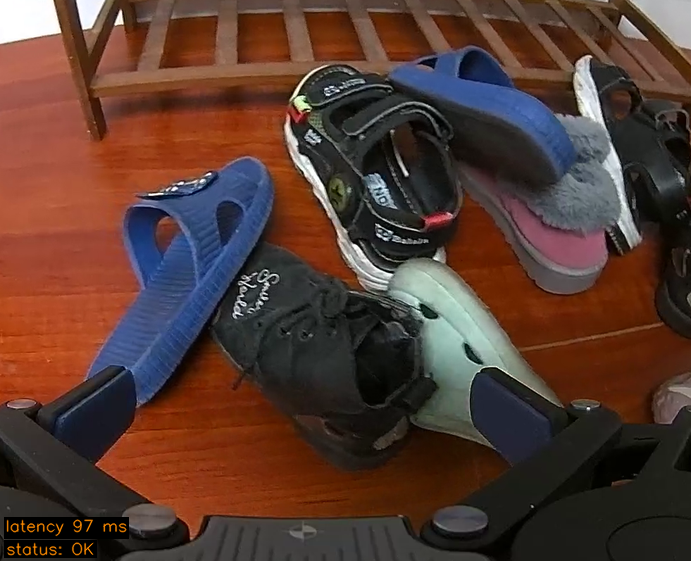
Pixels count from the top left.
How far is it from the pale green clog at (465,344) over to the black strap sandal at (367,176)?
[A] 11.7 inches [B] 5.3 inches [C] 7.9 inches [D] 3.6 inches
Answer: B
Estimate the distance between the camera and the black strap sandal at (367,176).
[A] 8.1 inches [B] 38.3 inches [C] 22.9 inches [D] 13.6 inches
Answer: D
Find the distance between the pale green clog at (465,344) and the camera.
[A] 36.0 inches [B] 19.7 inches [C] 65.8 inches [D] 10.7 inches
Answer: D
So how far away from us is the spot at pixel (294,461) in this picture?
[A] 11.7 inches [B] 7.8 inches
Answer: A
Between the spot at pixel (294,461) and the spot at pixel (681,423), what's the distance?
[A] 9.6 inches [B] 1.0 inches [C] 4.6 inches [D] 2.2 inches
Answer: A
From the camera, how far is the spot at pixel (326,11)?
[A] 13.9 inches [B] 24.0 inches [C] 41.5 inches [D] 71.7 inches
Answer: B
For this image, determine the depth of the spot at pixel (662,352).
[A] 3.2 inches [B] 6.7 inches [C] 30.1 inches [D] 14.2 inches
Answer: D
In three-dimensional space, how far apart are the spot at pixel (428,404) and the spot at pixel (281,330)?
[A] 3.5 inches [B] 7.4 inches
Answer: A
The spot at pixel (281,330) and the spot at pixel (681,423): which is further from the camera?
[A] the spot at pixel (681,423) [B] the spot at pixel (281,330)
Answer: B
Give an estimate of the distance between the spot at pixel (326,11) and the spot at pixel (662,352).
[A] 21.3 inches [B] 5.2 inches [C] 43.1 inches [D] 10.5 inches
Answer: A
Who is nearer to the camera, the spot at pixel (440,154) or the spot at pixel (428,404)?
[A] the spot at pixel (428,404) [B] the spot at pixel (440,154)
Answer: A
